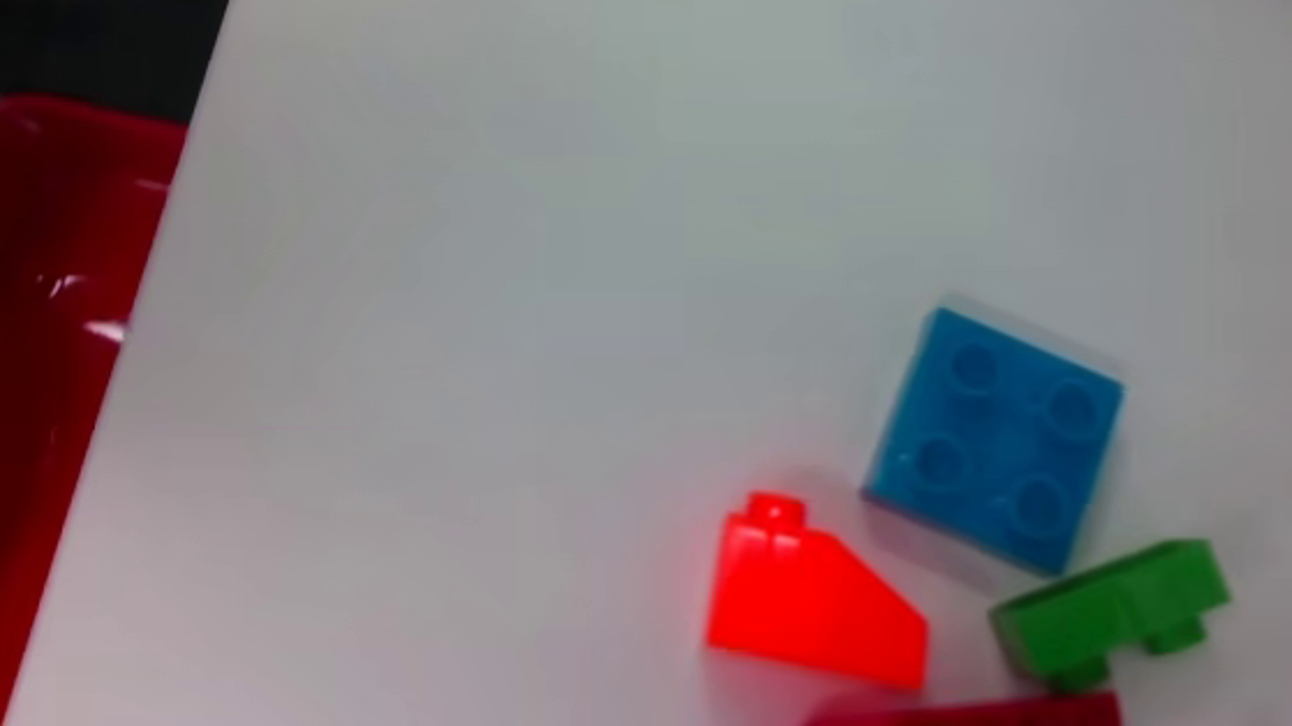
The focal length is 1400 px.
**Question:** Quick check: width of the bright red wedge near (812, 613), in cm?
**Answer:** 1.8 centimeters

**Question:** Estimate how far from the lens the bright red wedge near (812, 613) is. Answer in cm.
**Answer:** 20.2 centimeters

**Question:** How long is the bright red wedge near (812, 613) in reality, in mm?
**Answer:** 29 millimeters

